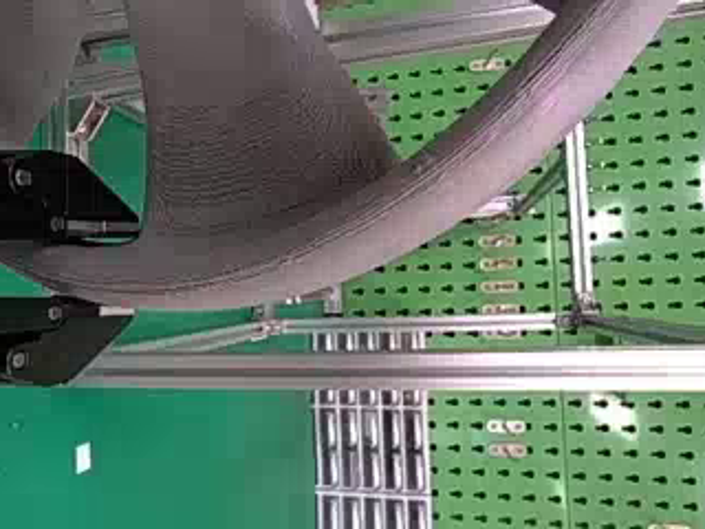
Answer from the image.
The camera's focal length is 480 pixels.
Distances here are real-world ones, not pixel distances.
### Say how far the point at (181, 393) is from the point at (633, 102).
approx. 106.0 cm

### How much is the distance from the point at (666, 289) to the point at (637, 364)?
approx. 91.1 cm

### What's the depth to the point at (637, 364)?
approx. 23.8 cm

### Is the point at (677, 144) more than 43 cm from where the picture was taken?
yes

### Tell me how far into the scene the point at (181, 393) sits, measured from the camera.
approx. 46.6 cm

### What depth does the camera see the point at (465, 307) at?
approx. 106.5 cm

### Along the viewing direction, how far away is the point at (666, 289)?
approx. 99.9 cm

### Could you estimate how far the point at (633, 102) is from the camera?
approx. 103.2 cm

